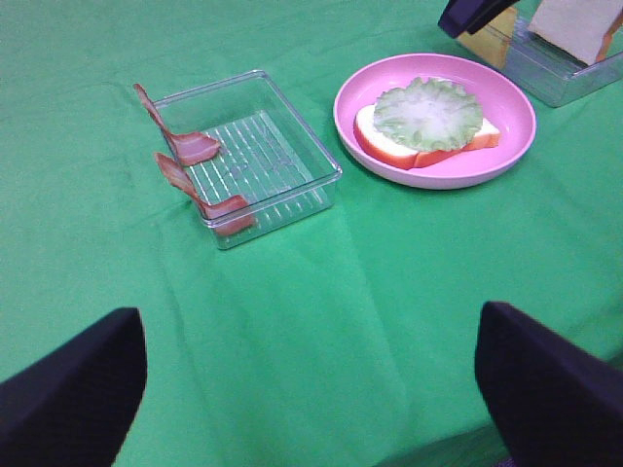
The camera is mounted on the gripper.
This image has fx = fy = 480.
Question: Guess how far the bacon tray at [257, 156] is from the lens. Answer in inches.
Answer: 20.5 inches

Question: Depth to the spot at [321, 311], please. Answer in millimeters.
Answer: 397 millimeters

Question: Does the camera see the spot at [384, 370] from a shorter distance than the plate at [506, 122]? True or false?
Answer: true

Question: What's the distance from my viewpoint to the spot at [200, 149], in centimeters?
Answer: 52.7 centimeters

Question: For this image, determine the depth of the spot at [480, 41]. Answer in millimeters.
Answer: 614 millimeters

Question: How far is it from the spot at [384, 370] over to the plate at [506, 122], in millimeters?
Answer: 316 millimeters

